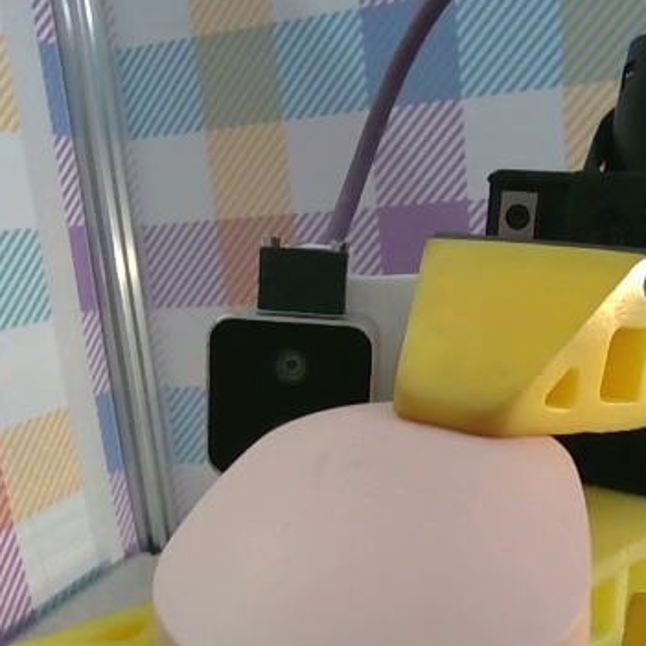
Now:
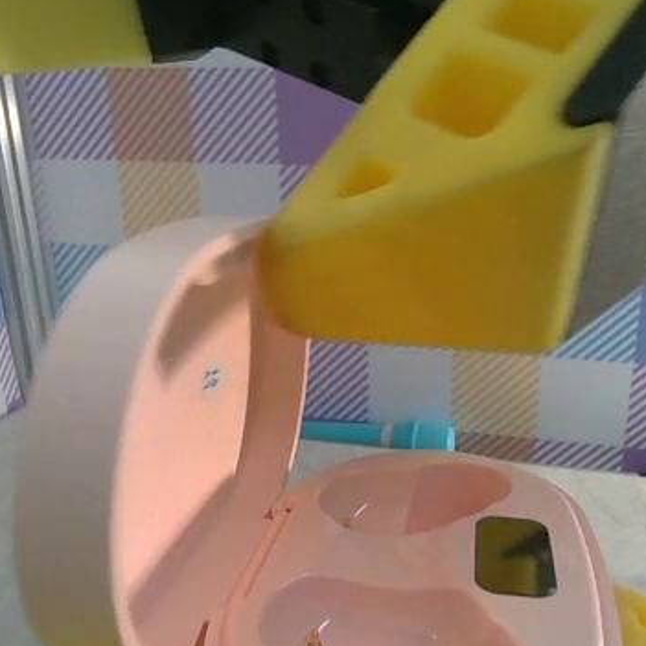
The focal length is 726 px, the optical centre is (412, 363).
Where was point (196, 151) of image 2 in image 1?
hidden
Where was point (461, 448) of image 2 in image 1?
hidden
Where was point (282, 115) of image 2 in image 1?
[386, 252]
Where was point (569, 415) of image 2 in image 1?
out of view
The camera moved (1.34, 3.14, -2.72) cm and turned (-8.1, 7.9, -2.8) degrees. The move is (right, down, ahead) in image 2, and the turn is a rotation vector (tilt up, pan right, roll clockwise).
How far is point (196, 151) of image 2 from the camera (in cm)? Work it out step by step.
Same point in image 1: hidden, so can't triangulate
Estimated depth ≈ 71.4 cm
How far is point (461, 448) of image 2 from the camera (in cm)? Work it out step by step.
Same point in image 1: hidden, so can't triangulate
Estimated depth ≈ 76.0 cm
